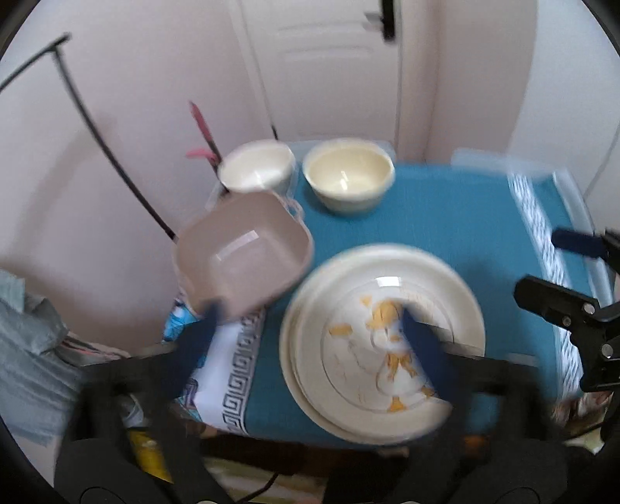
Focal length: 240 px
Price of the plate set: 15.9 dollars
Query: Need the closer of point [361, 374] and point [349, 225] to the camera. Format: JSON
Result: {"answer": "point [361, 374]"}
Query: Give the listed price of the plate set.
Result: 15.9 dollars
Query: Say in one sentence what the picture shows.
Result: The picture shows a gripper's view of plates, bowls and a basin on a table with a blue cloth.
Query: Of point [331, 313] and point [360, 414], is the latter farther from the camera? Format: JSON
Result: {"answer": false}
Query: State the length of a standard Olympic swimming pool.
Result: 50 metres
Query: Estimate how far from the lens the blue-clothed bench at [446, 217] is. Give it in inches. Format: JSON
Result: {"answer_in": 12.0}
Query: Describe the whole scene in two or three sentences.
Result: A table covered with a blue cloth holds a stack of large pale plates, a brownish-pink basin and two light-coloured bowls. The top plate has an orange-brown cartoon-like figure on it. Behind the table are pale walls and a white door, and blurry dark gripper parts show at the bottom of the view.
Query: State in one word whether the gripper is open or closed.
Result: Open
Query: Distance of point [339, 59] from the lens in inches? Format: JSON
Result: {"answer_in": 31.3}
